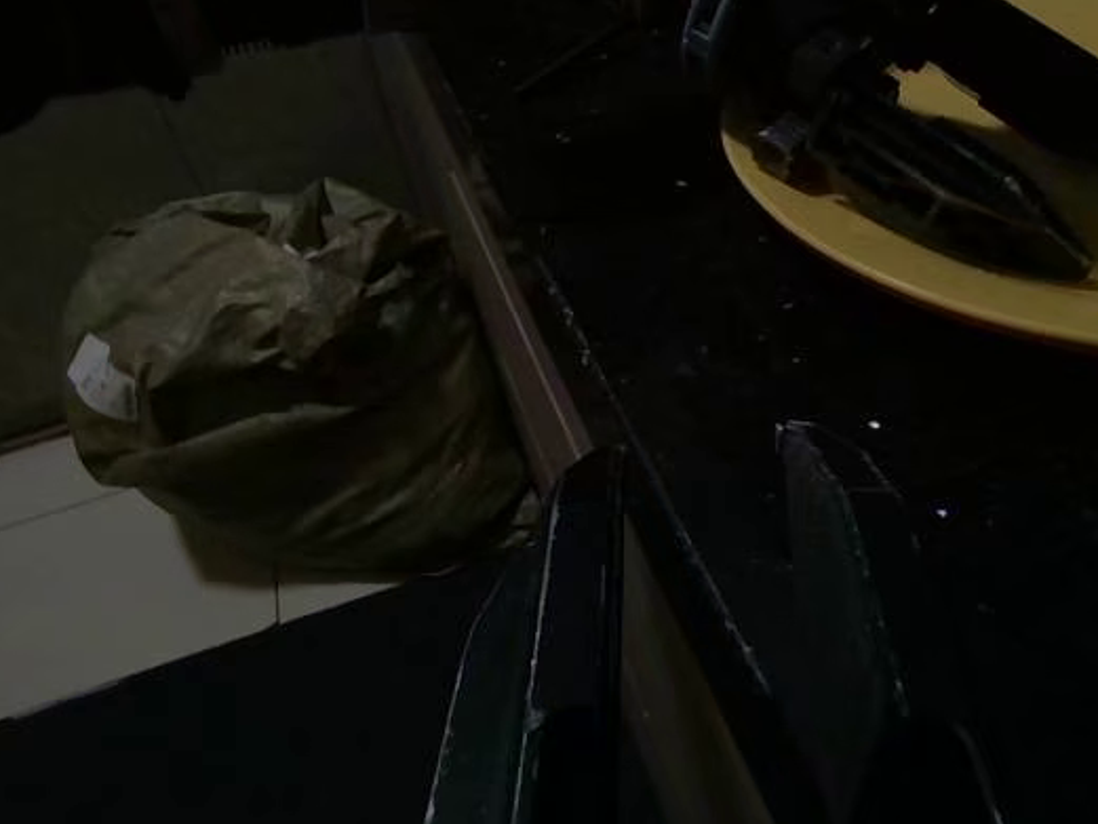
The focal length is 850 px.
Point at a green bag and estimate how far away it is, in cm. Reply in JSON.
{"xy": [283, 371], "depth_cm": 92.6}
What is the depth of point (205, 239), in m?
0.987
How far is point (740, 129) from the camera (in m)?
0.244
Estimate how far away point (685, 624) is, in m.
0.158
